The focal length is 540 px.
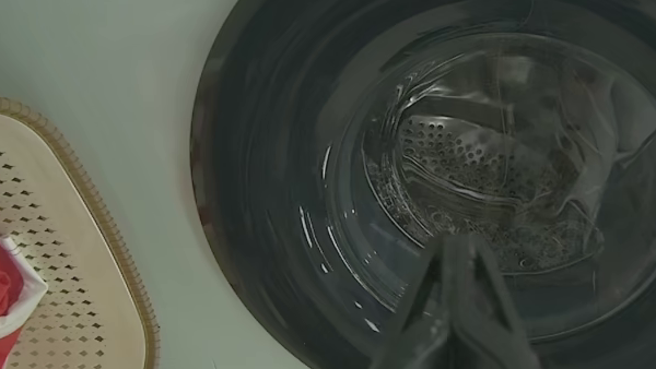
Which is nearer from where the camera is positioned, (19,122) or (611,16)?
(611,16)

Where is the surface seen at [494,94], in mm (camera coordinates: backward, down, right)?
(-428, -75, 137)

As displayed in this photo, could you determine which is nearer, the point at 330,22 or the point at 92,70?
the point at 330,22

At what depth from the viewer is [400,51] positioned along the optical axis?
1.340ft

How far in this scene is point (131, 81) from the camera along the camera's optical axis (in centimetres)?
46.6

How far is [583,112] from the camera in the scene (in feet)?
1.32

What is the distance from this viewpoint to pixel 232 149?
0.43 m

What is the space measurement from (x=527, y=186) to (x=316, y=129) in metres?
0.19

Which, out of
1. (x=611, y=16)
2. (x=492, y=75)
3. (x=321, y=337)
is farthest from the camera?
(x=321, y=337)

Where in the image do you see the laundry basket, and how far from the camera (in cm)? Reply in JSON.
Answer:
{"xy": [77, 274], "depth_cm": 51.0}

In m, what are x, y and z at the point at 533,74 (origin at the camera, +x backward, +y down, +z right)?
(-0.403, -0.088, 0.160)

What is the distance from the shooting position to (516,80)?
41.2cm

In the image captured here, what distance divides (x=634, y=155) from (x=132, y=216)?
44.6cm

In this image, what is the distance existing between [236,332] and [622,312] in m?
0.39

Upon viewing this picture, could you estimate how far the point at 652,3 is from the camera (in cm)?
31.6

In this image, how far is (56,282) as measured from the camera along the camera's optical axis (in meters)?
0.52

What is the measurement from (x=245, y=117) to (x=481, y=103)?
0.617 ft

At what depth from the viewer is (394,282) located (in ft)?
1.72
